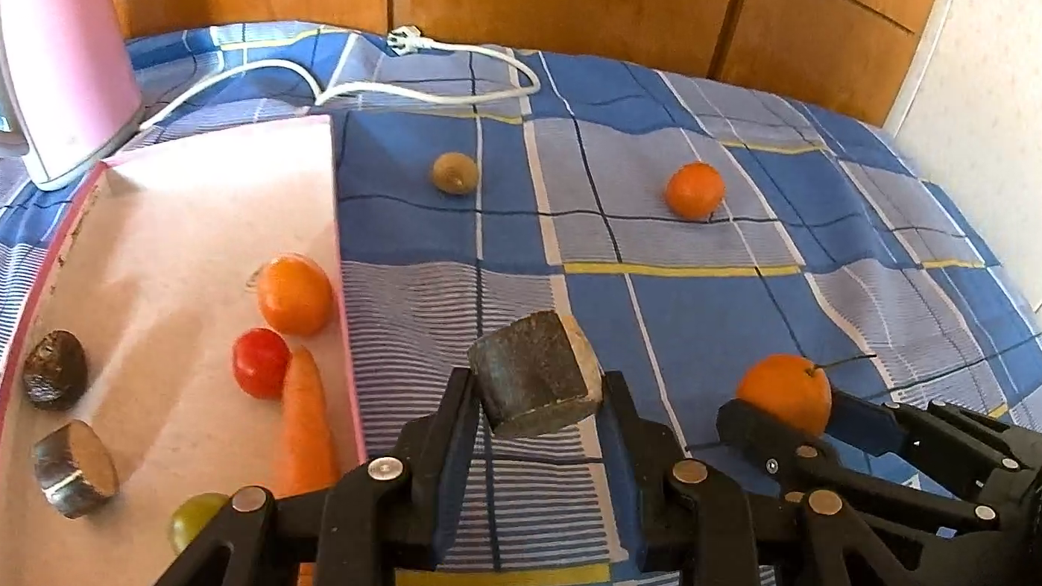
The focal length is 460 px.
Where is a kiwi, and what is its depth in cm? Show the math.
Position in the image: (455, 173)
Opposite edges: (431, 173), (478, 173)
Apparent size = 478 - 431 = 47 px
Physical size ≈ 2.8 cm
Distance from the camera = focal length × physical size / apparent size = 460 × 2.8 / 47 = 27.4 cm
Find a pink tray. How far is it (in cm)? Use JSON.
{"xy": [167, 205], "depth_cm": 22.6}
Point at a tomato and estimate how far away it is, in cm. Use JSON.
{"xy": [261, 363], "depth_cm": 14.6}
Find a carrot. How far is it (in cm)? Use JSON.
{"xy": [306, 429], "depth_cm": 13.5}
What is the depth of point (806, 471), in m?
0.10
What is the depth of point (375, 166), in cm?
28.2
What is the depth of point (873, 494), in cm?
8.3
